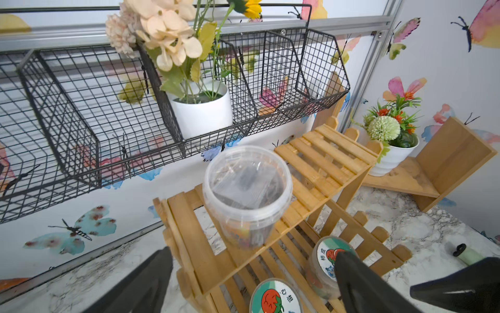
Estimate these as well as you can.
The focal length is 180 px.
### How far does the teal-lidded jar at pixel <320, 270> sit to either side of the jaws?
12.0 cm right

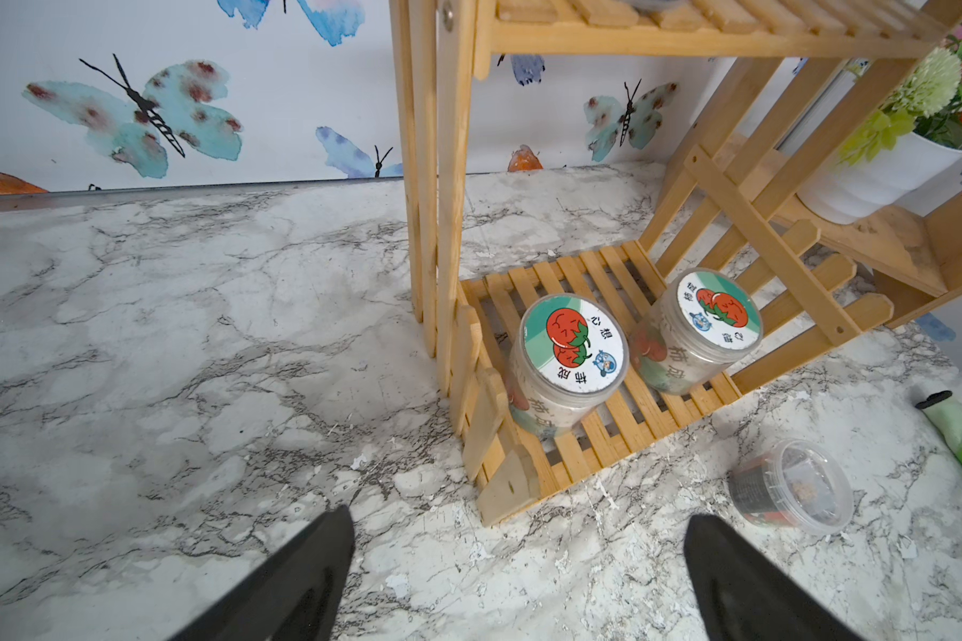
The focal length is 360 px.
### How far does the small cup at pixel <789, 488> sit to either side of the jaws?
22.2 cm right

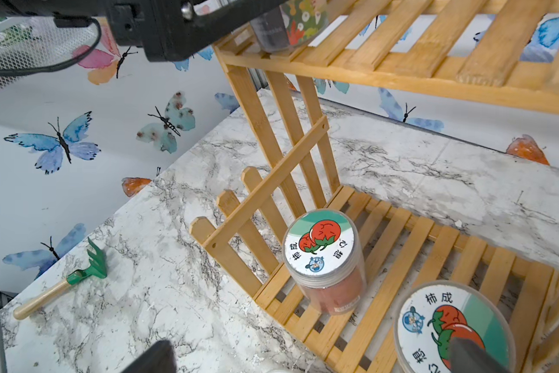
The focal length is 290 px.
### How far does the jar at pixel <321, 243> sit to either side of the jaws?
1.5 cm right

